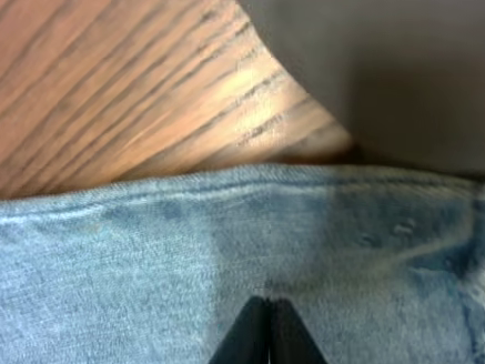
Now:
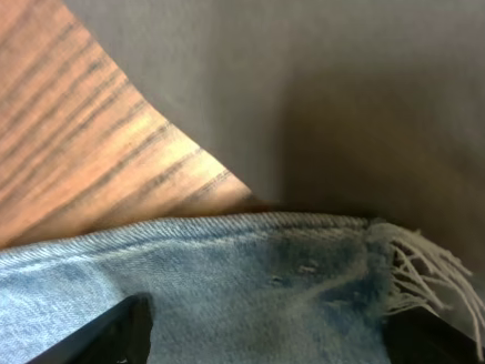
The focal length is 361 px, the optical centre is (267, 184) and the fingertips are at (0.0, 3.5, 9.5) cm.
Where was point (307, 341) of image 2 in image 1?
[386, 299]
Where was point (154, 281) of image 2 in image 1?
[245, 226]
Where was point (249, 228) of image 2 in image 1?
[352, 178]
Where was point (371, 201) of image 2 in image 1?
[481, 165]
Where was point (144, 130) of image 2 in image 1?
[249, 82]
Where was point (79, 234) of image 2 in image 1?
[184, 173]
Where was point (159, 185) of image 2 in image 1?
[258, 135]
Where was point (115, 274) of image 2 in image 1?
[211, 216]
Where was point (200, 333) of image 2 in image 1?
[280, 282]
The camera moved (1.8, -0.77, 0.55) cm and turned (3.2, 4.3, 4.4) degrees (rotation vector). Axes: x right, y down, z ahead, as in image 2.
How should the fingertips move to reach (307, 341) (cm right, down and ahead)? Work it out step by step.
Same point in image 1: (386, 299)
Lens distortion: small
Corrected for the turn = (386, 299) rotated by (-3.2, -4.3, -4.4) degrees = (368, 310)
Parallax in x = 368 − 307 = 61 px
Pixels from centre = 368 − 267 = 101 px
Depth = (focal length × move right − pixels from centre × move ahead) ÷ parallax = (361 × 1.8 − 101 × 0.55) ÷ 61 = (649.8 − 55.55) ÷ 61 = 594.25 ÷ 61 = 9.7 cm
Right of the camera = (x − centre x) × depth ÷ focal length = (307 − 267) × 9.7 ÷ 361 = 1.1 cm
Down from the camera = (y − centre y) × depth ÷ focal length = (341 − 184) × 9.7 ÷ 361 = 4.2 cm
From the fingertips = (right, down, depth) − fingertips = (1.1, 4.2, 9.7) − (0.0, 3.5, 9.5) = (1.1, 0.7, 0.2) cm
Would closing now pinch that exact spot? yes
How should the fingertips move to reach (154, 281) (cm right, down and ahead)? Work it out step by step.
Same point in image 1: (245, 226)
Lens distortion: small
Corrected for the turn = (245, 226) rotated by (-3.2, -4.3, -4.4) degrees = (221, 250)
Parallax in x = 221 − 154 = 67 px
Pixels from centre = 221 − 267 = -46 px
Depth = (focal length × move right − pixels from centre × move ahead) ÷ parallax = (361 × 1.8 − (-46) × 0.55) ÷ 67 = (649.8 − (-25.3)) ÷ 67 = 675.1 ÷ 67 = 10.1 cm
Right of the camera = (x − centre x) × depth ÷ focal length = (154 − 267) × 10.1 ÷ 361 = -3.2 cm
Down from the camera = (y − centre y) × depth ÷ focal length = (281 − 184) × 10.1 ÷ 361 = 2.7 cm
From the fingertips = (right, down, depth) − fingertips = (-3.2, 2.7, 10.1) − (0.0, 3.5, 9.5) = (-3.2, -0.8, 0.6) cm
Would closing now pinch that exact spot? maybe
